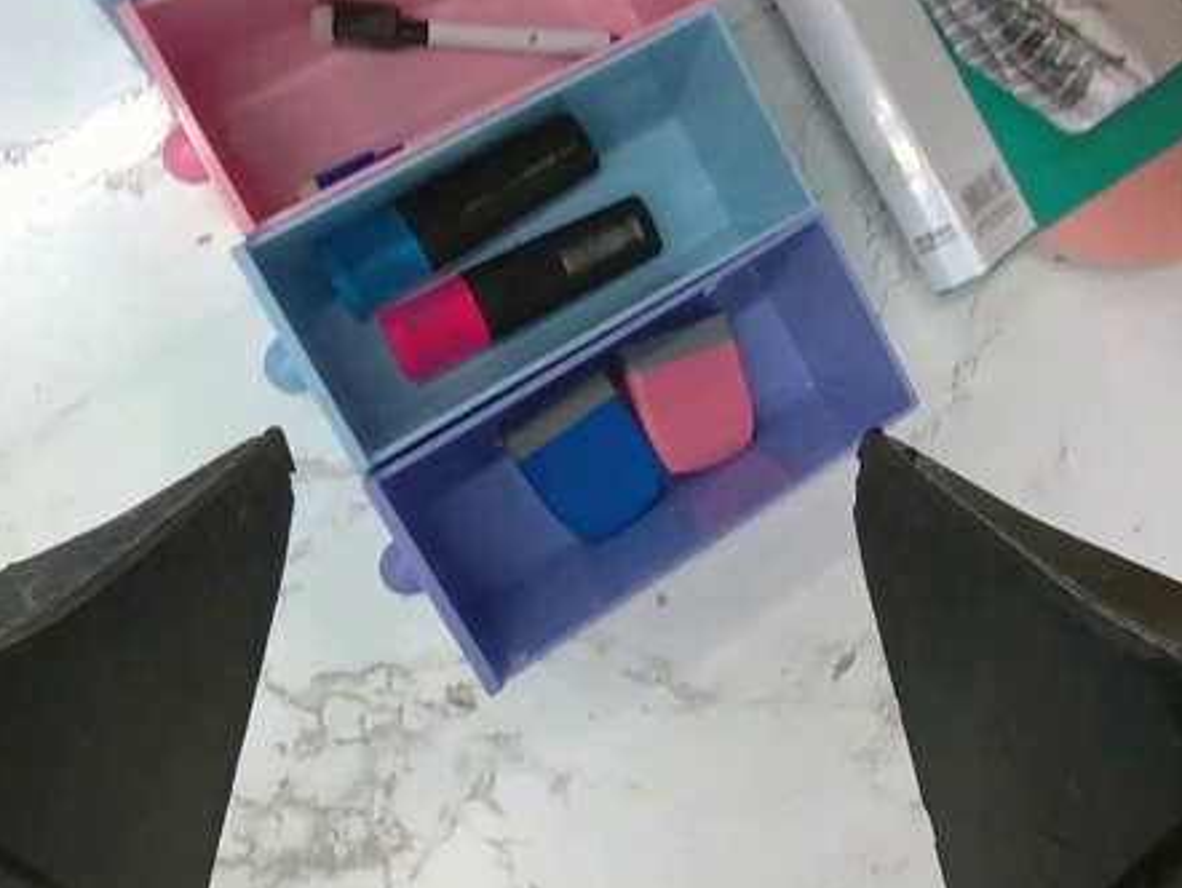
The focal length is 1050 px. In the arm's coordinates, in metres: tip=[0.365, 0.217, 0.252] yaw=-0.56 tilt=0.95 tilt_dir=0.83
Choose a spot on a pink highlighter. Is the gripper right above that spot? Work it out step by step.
Pink highlighter: pixel (522, 282)
Going straight down, the gripper lands at: (440, 424)
Error right in the picture ≈ 0.034 m
Error up in the picture ≈ 0.048 m
Picture right, in the arm's axes = (cos(yaw), sin(yaw)) = (cos(-0.56), sin(-0.56)) = (0.847, -0.531)
Picture up, in the arm's axes = (-sin(yaw), cos(yaw)) = (0.531, 0.847)
Move = error right · picture right + error up · picture up = 0.034 · (0.847, -0.531) + 0.048 · (0.531, 0.847) = (0.054, 0.023) m
Target = tip + move = (0.365, 0.217) + (0.054, 0.023) = (0.419, 0.240) m
Distance to move = √(0.054² + 0.023²) = 0.059 m
Lined up (within 0.02 m)? 0.059 ≥ 0.02, so no
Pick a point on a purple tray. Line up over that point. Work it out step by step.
Purple tray: pixel (485, 563)
Going straight down, the gripper lands at: (440, 424)
Error right in the picture ≈ 0.023 m
Error up in the picture ≈ -0.053 m
Picture right, in the arm's axes = (cos(yaw), sin(yaw)) = (cos(-0.56), sin(-0.56)) = (0.847, -0.531)
Picture up, in the arm's axes = (-sin(yaw), cos(yaw)) = (0.531, 0.847)
Move = error right · picture right + error up · picture up = 0.023 · (0.847, -0.531) + (-0.053) · (0.531, 0.847) = (-0.009, -0.057) m
Target = tip + move = (0.365, 0.217) + (-0.009, -0.057) = (0.356, 0.160) m
Distance to move = √((-0.009)² + (-0.057)²) = 0.058 m
Already lined up (within 0.02 m)? 0.058 ≥ 0.02, so no
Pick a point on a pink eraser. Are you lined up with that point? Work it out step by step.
Pink eraser: pixel (688, 402)
Going straight down, the gripper lands at: (440, 424)
Error right in the picture ≈ 0.093 m
Error up in the picture ≈ 0.005 m
Picture right, in the arm's axes = (cos(yaw), sin(yaw)) = (cos(-0.56), sin(-0.56)) = (0.847, -0.531)
Picture up, in the arm's axes = (-sin(yaw), cos(yaw)) = (0.531, 0.847)
Move = error right · picture right + error up · picture up = 0.093 · (0.847, -0.531) + 0.005 · (0.531, 0.847) = (0.081, -0.045) m
Target = tip + move = (0.365, 0.217) + (0.081, -0.045) = (0.446, 0.172) m
Distance to move = √(0.081² + (-0.045)²) = 0.093 m
Lined up (within 0.02 m)? 0.093 ≥ 0.02, so no
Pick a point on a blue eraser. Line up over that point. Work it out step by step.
Blue eraser: pixel (584, 458)
Going straight down, the gripper lands at: (440, 424)
Error right in the picture ≈ 0.055 m
Error up in the picture ≈ -0.014 m
Picture right, in the arm's axes = (cos(yaw), sin(yaw)) = (cos(-0.56), sin(-0.56)) = (0.847, -0.531)
Picture up, in the arm's axes = (-sin(yaw), cos(yaw)) = (0.531, 0.847)
Move = error right · picture right + error up · picture up = 0.055 · (0.847, -0.531) + (-0.014) · (0.531, 0.847) = (0.039, -0.041) m
Target = tip + move = (0.365, 0.217) + (0.039, -0.041) = (0.404, 0.176) m
Distance to move = √(0.039² + (-0.041)²) = 0.057 m
Already lined up (within 0.02 m)? 0.057 ≥ 0.02, so no
